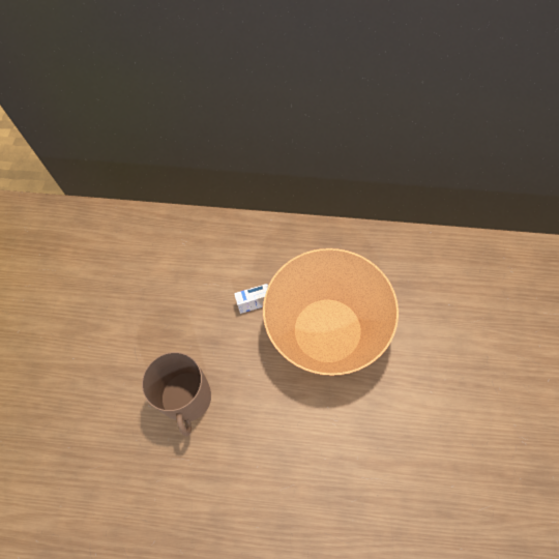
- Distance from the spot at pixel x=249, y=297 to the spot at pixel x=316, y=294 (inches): 5.2
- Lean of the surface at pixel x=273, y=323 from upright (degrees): 22
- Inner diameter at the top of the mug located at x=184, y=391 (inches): 3.8
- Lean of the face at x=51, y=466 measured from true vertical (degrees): 90
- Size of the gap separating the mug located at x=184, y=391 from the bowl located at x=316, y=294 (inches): 5.0
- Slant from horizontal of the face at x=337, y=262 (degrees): 69
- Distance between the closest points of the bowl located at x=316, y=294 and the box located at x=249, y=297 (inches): 1.2
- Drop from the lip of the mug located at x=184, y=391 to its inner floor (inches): 4.7
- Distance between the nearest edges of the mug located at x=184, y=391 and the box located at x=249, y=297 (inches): 5.6
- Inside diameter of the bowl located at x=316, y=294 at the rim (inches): 9.1
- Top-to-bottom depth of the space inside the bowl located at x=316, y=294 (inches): 4.6
